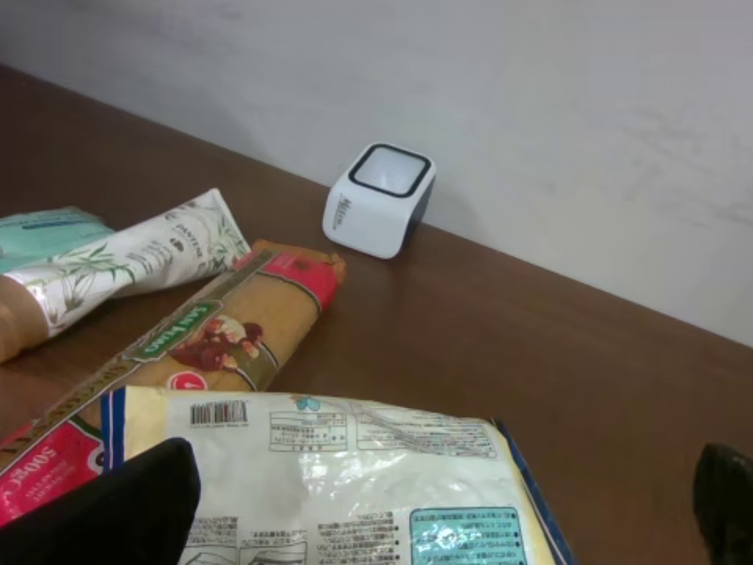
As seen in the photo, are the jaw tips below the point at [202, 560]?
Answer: No.
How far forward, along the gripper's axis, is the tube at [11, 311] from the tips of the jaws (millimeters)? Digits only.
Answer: 186
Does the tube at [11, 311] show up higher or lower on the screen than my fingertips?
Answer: Higher.
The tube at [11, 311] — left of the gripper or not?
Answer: Yes.
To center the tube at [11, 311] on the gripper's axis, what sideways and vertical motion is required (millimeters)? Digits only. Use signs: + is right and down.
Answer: -253, 67
